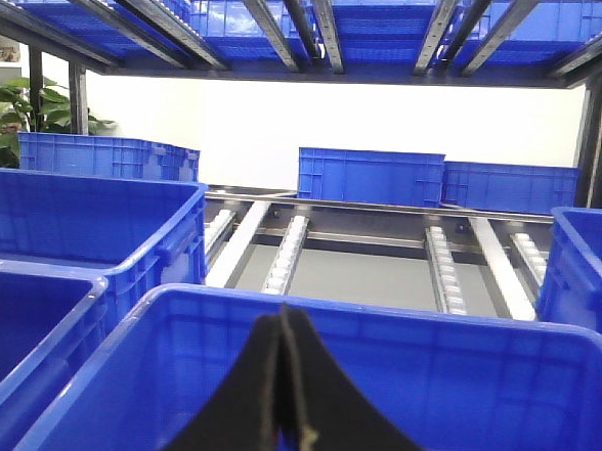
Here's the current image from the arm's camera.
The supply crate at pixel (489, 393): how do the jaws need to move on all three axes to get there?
right: 203 mm, down: 261 mm, forward: 298 mm

